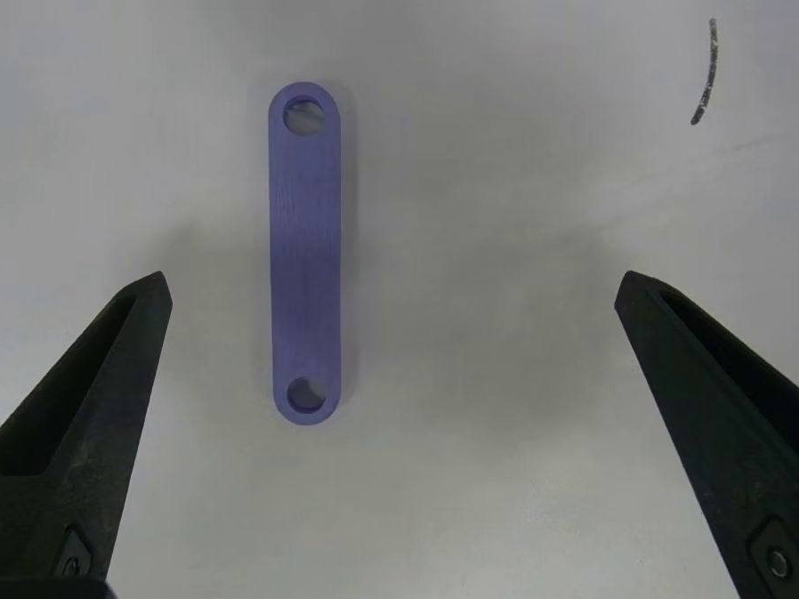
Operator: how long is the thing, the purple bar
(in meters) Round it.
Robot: Approx. 0.09 m.
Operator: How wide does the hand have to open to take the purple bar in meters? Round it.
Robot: Approx. 0.02 m.
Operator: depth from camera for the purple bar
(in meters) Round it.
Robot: Approx. 0.15 m.
